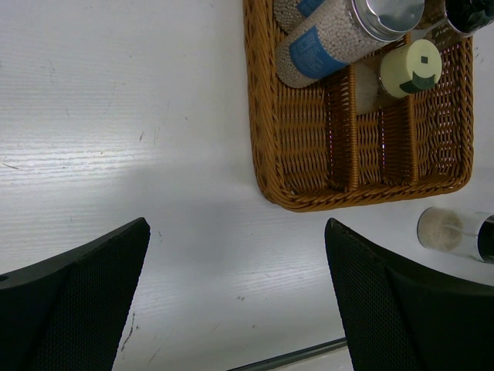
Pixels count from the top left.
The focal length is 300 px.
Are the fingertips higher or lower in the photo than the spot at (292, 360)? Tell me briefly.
The fingertips are higher in the photo.
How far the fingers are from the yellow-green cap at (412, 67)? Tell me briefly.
Close to 24.3 cm.
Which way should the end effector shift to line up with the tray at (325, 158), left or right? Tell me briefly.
Right, as far as I can tell.
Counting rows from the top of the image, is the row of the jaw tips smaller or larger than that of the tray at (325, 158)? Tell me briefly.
The row number is larger for the jaw tips.
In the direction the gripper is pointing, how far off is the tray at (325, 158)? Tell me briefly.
About 18.6 cm, forward only.
